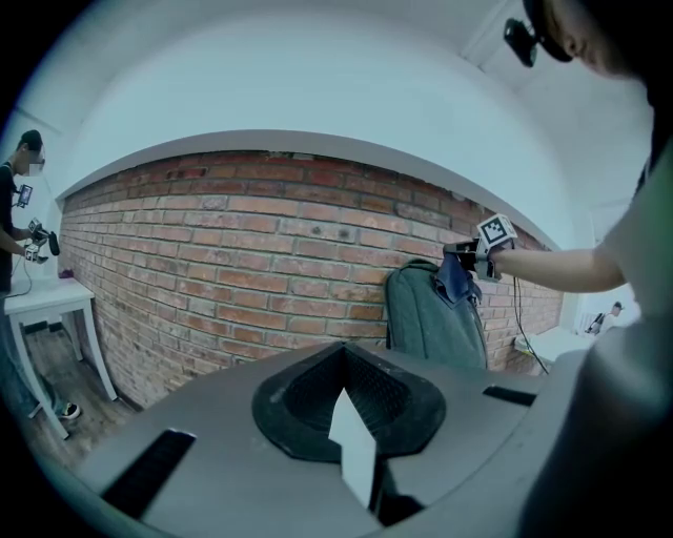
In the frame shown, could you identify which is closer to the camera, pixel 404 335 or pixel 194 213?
pixel 404 335

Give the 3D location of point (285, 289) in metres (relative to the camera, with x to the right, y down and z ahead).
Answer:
(-0.156, 0.067, 0.453)

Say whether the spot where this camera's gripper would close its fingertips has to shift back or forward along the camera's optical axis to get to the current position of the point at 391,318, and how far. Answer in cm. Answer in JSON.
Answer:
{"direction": "forward", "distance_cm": 23.7}

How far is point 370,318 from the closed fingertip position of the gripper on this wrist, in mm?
403

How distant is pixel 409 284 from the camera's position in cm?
38.1

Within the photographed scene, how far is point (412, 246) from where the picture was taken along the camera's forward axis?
50.0 centimetres

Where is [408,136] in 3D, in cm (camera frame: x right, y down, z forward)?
(19.3, -36.0, 33.8)

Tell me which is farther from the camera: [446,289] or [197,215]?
[197,215]

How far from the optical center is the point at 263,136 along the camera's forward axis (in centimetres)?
32.8

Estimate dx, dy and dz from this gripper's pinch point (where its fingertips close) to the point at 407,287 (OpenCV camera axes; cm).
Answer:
(16.6, -0.2, 26.4)

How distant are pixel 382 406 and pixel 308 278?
41.2cm

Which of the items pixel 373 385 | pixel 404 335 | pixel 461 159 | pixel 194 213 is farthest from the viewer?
pixel 194 213

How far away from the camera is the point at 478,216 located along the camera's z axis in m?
0.536

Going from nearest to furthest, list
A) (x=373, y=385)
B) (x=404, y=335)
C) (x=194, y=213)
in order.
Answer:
(x=373, y=385) → (x=404, y=335) → (x=194, y=213)

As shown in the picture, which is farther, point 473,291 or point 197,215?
point 197,215

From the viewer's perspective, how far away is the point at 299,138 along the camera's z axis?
1.123 ft

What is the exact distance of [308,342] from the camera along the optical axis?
0.463 m

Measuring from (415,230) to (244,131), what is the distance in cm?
59.7

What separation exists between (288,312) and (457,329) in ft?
1.475

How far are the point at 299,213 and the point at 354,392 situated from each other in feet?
1.502

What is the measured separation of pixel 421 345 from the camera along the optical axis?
274 millimetres

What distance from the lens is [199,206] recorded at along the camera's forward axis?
0.414 metres

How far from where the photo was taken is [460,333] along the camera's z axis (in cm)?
28.6

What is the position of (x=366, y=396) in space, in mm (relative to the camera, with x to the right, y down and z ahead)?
(17, 80, 80)

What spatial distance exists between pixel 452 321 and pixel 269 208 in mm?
580

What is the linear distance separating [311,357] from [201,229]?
574 millimetres

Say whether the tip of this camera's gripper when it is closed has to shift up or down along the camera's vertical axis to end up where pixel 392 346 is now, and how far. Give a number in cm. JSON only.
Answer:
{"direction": "down", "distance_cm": 12.4}
